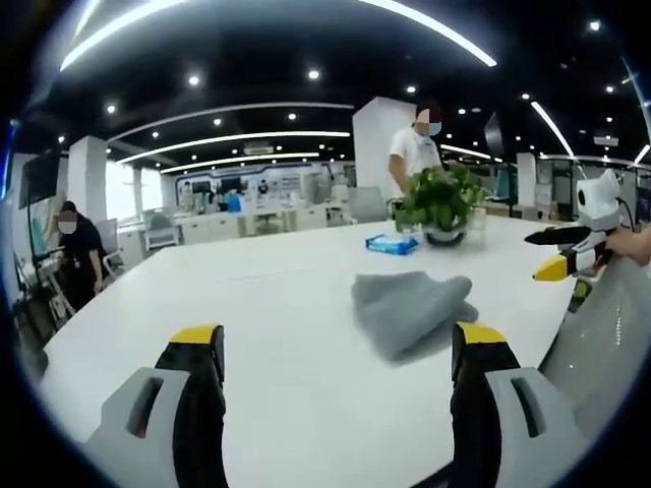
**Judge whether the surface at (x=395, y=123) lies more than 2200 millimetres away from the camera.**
Yes.

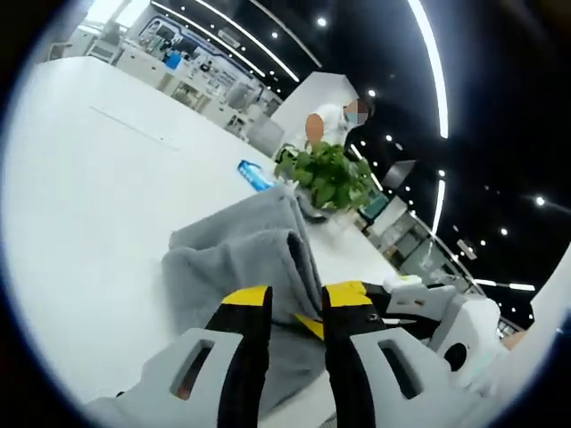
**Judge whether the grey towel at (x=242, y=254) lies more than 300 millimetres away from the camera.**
No.

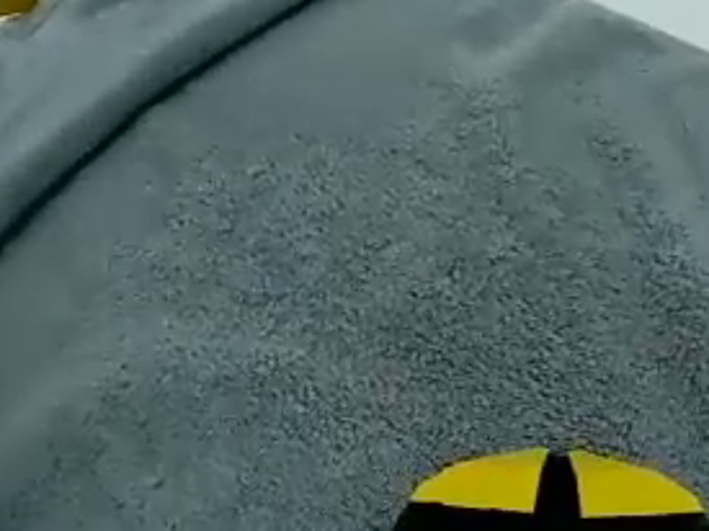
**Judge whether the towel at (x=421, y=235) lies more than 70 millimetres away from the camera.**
Yes.

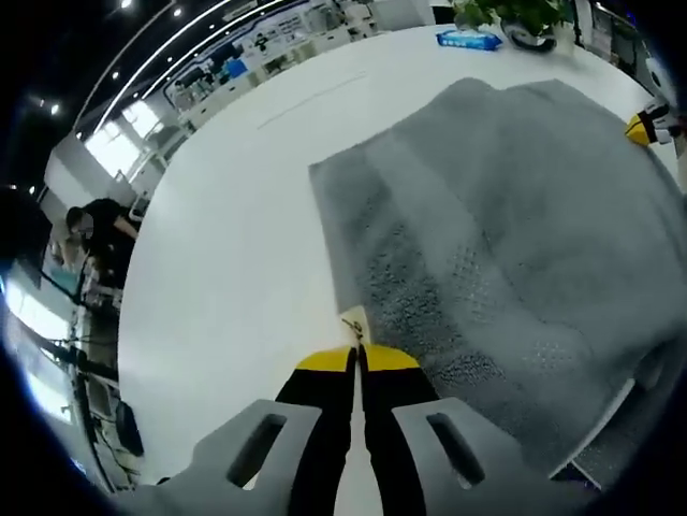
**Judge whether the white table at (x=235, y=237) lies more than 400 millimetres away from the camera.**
No.

